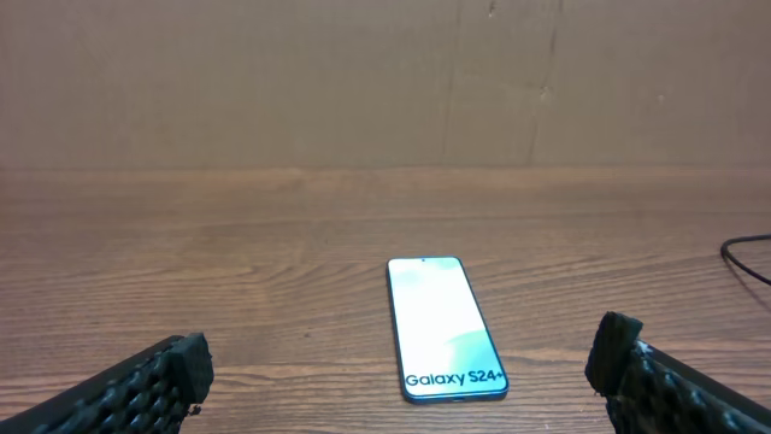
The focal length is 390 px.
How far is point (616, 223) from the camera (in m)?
0.488
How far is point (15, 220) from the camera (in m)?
0.460
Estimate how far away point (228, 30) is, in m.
0.503
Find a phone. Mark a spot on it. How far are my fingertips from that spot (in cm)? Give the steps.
Where the fingertips would meet: at (382, 356), depth ≈ 9.5 cm
Phone: at (451, 368), depth ≈ 28.8 cm
Ahead = object depth - fingertip depth = 28.8 - 9.5 = 19.3 cm
Right of the fingertips ≈ 4.8 cm
Down from the fingertips ≈ 7.8 cm
Distance = √(ahead² + right² + down²) = √(19.3² + 4.8² + 7.8²) = 21.4 cm
